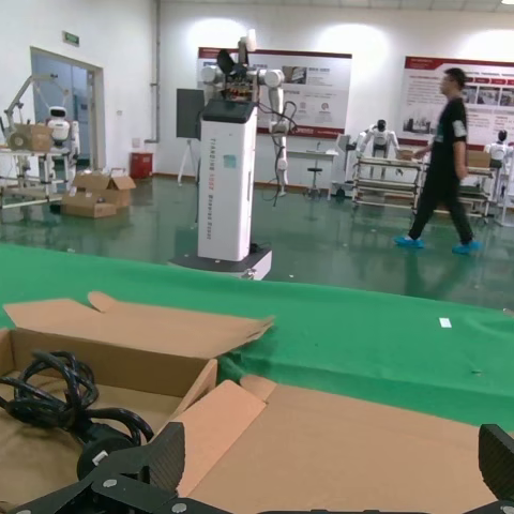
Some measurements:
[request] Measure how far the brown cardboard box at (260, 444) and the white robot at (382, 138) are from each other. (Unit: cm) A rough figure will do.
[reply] 650 cm
